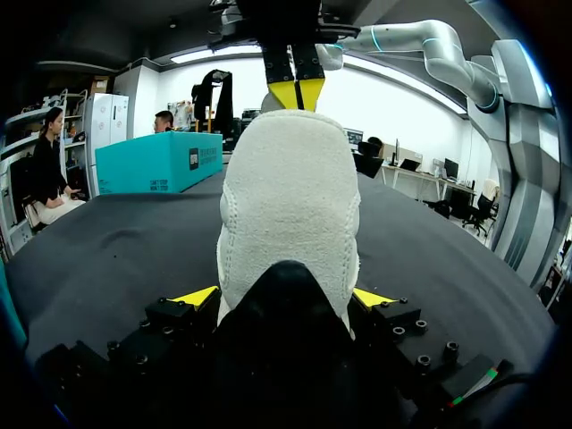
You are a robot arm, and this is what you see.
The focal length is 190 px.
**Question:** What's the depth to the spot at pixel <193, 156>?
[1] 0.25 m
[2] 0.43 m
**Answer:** [2]

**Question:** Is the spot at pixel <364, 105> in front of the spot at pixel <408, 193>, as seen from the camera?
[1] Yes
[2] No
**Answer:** [1]

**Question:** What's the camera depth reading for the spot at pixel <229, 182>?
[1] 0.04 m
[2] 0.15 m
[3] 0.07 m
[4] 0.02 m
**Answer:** [3]

